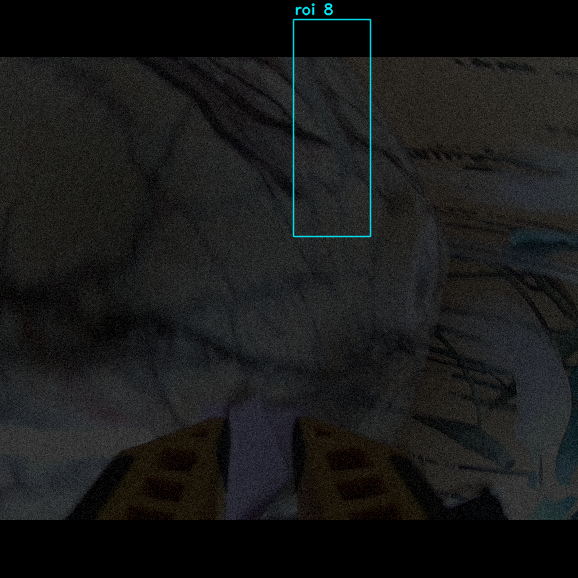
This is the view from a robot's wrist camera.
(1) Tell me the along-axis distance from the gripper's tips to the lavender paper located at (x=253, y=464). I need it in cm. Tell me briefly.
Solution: About 4.1 cm along the axis.
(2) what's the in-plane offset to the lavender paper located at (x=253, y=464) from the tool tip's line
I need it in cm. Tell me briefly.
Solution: Shift 0.1 cm to the right and 11.4 cm down.
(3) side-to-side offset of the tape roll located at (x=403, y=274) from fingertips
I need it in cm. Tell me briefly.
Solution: From here, 13.2 cm to the right.
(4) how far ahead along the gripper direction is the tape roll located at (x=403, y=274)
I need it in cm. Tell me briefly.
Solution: Roughly 14.4 cm.
